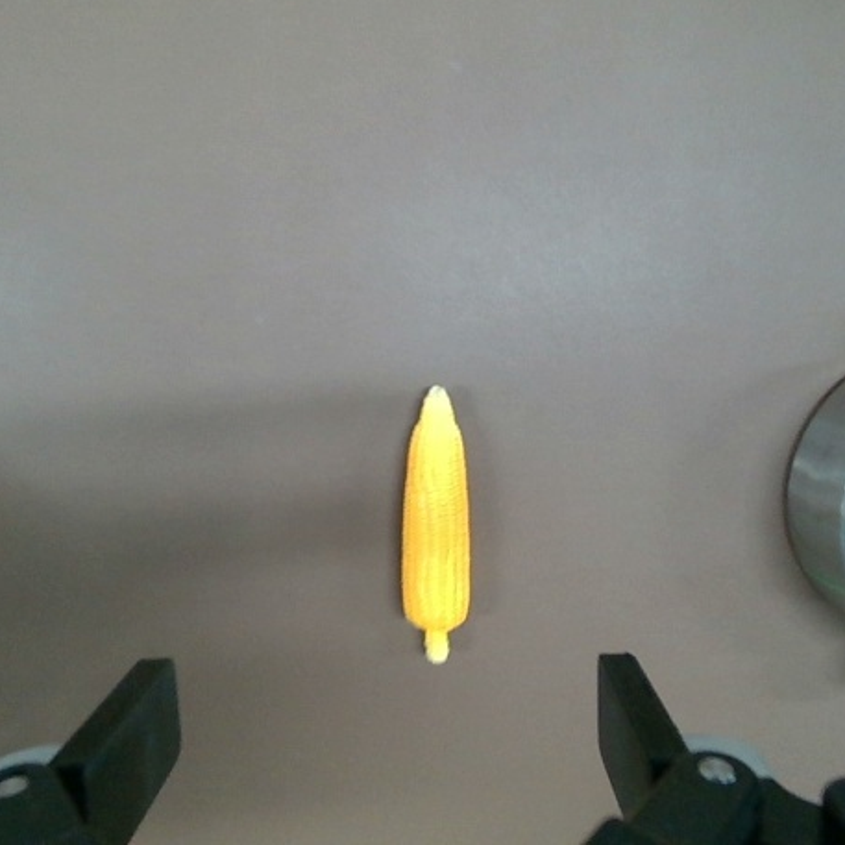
<question>how long is the corn located at x=435, y=566
(Unit: cm)</question>
<answer>approx. 21.4 centimeters</answer>
<question>Not the length, the width: how wide is the corn located at x=435, y=566, in cm?</question>
<answer>approx. 4.7 centimeters</answer>
